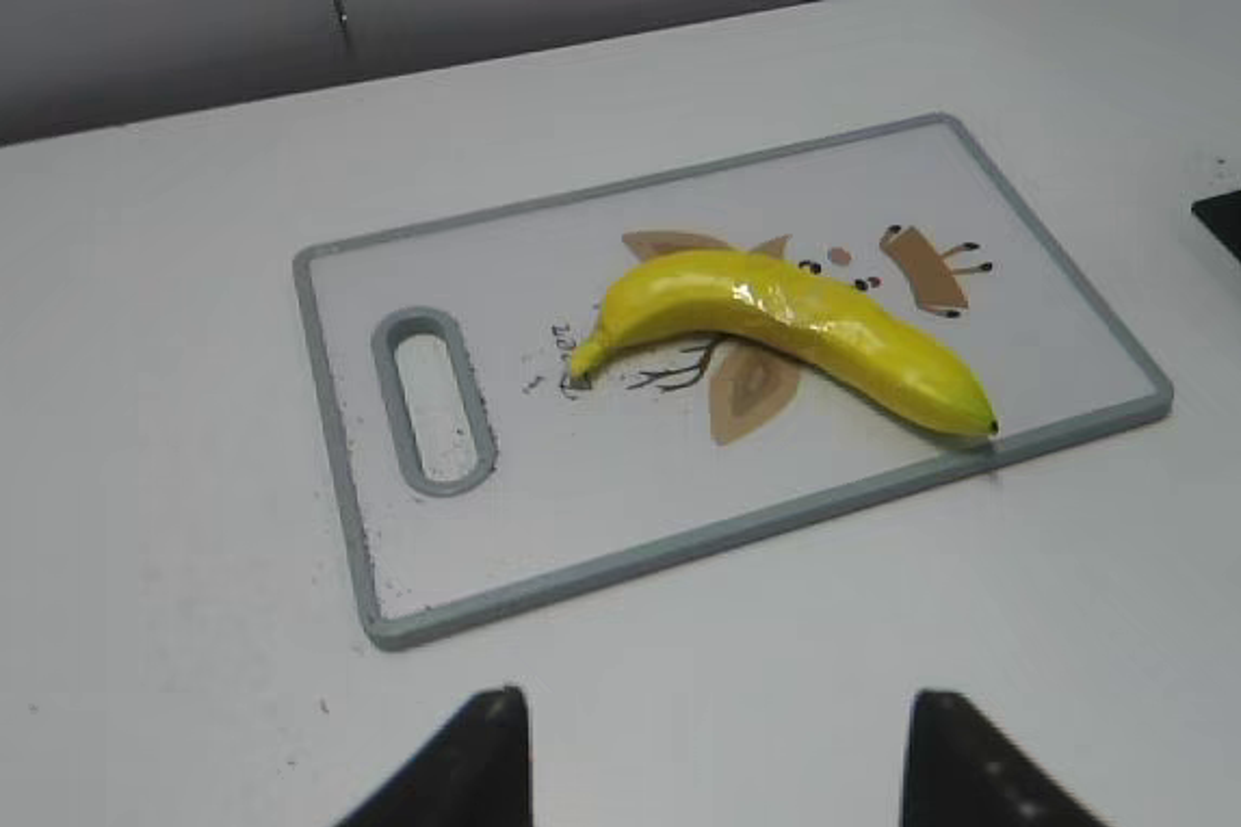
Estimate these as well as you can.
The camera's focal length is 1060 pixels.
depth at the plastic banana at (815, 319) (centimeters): 46.2
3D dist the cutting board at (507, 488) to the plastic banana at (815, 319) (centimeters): 15.2
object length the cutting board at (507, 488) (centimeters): 35.8
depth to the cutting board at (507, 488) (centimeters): 45.4
